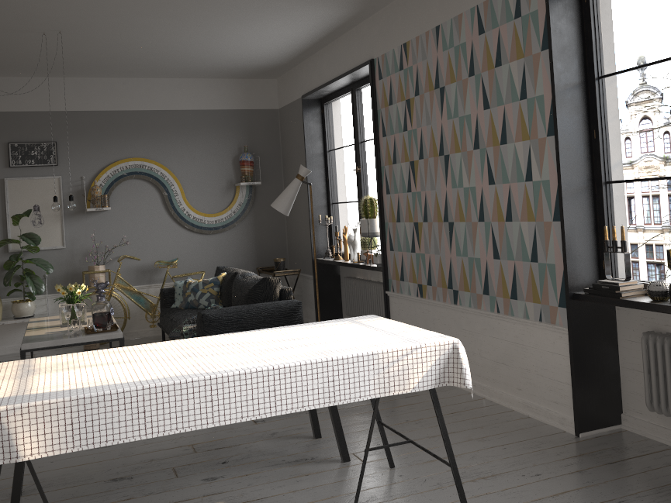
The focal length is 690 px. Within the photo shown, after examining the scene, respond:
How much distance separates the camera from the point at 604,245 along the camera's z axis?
3.71 metres

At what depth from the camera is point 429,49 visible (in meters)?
5.03

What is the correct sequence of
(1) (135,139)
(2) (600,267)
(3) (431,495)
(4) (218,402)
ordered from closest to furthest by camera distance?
1. (4) (218,402)
2. (3) (431,495)
3. (2) (600,267)
4. (1) (135,139)

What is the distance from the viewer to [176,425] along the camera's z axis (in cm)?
243

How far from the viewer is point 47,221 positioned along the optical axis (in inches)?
295

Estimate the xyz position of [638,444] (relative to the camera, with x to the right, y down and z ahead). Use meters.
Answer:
(1.60, 1.01, 3.75)

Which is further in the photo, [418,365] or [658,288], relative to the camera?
[658,288]

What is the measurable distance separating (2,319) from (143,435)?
18.5ft

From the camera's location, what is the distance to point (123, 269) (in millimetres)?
7834

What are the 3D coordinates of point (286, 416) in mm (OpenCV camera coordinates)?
(-322, 1081, 4598)

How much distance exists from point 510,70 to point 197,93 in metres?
4.81

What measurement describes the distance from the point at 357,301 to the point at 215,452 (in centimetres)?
331

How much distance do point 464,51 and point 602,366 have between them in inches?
86.7

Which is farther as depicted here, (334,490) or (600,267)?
(600,267)

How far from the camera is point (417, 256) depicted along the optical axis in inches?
216

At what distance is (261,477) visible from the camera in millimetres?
3594

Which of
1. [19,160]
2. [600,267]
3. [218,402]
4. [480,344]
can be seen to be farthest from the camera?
[19,160]

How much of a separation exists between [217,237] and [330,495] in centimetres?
526

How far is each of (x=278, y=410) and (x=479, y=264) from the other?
2.49m

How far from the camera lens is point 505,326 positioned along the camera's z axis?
4492 millimetres

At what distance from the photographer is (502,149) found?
434 cm

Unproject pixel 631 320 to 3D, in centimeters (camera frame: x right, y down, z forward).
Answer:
(164, 38, 388)

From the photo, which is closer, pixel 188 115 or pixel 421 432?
pixel 421 432
